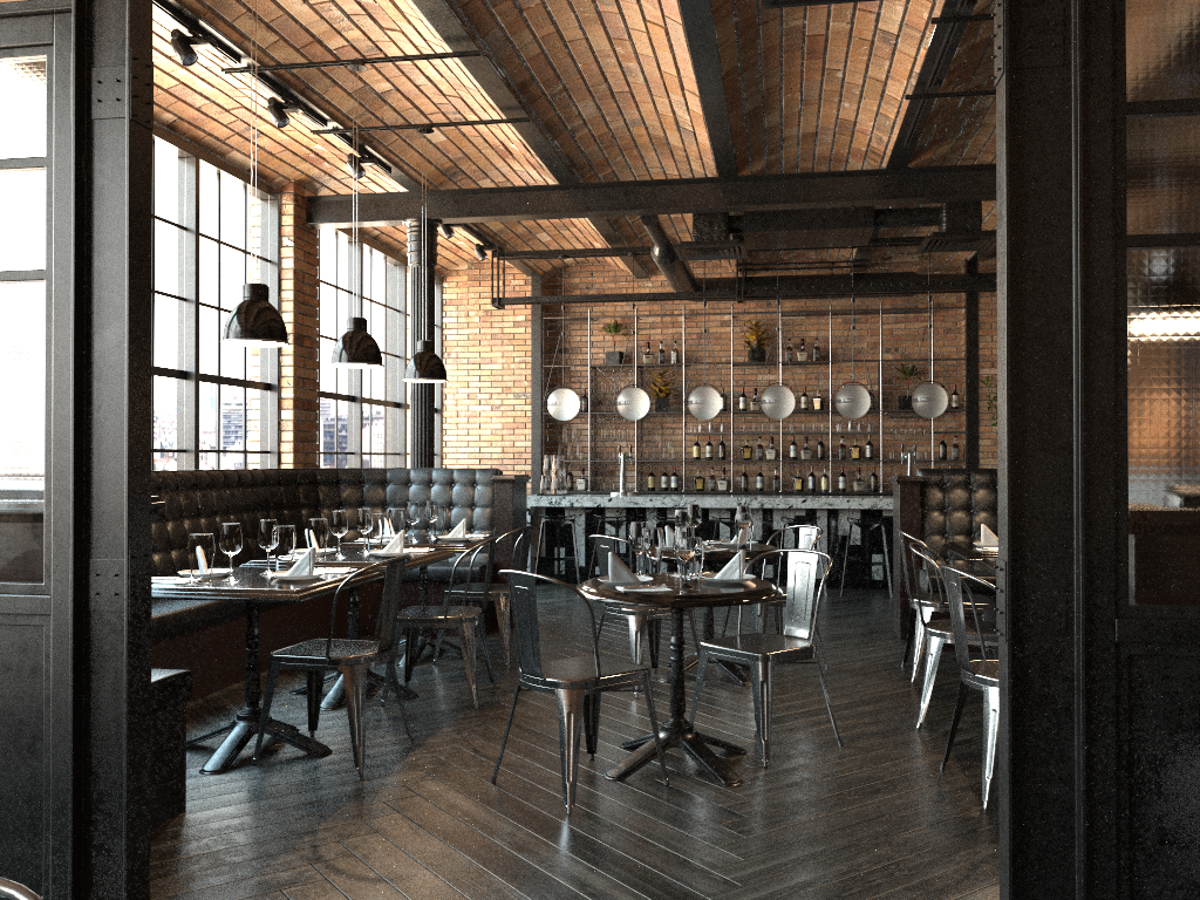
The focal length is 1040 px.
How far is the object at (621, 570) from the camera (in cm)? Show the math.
Edges: (608, 566), (653, 578)
Actual size ≈ 19.6 cm
Size in pixels = √((653 − 608)² + (578 − 566)²) = 47 px
Distance = focal length × actual size ÷ size in pixels = 1040 × 19.6 ÷ 47 = 433.7 cm
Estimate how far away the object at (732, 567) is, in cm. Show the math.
Edges: (708, 578), (754, 578)
Actual size ≈ 19.6 cm
Size in pixels = 754 − 708 = 46 px
Distance = focal length × actual size ÷ size in pixels = 1040 × 19.6 ÷ 46 = 443.1 cm
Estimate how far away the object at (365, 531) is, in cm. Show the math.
Edges: (366, 506), (367, 556)
Actual size ≈ 27.4 cm
Size in pixels = √((367 − 366)² + (556 − 506)²) = 50 px
Distance = focal length × actual size ÷ size in pixels = 1040 × 27.4 ÷ 50 = 569.9 cm
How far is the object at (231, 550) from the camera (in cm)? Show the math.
Edges: (231, 522), (231, 584)
Actual size ≈ 26.7 cm
Size in pixels = 584 − 522 = 62 px
Distance = focal length × actual size ÷ size in pixels = 1040 × 26.7 ÷ 62 = 447.9 cm
